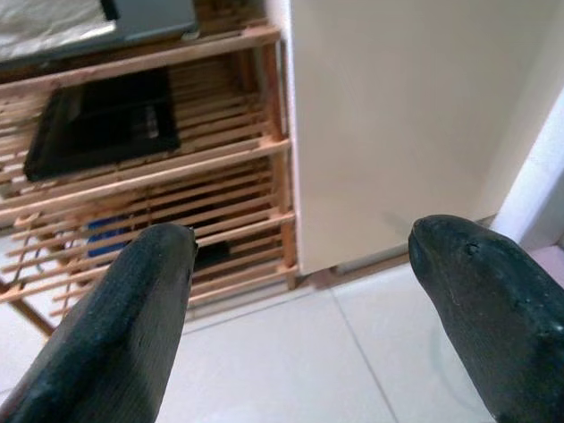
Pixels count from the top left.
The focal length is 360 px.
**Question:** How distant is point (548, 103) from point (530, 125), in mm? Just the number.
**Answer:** 54

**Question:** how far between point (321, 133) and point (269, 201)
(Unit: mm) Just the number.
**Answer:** 234

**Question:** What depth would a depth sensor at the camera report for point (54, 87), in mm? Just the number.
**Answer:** 457

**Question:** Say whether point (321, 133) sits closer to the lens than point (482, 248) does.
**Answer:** No.

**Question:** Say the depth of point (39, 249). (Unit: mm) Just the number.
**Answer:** 795

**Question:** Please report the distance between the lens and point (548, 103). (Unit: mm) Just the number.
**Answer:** 737

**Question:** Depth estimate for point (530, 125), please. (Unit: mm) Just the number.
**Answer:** 774

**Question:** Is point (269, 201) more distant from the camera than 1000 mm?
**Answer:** No.

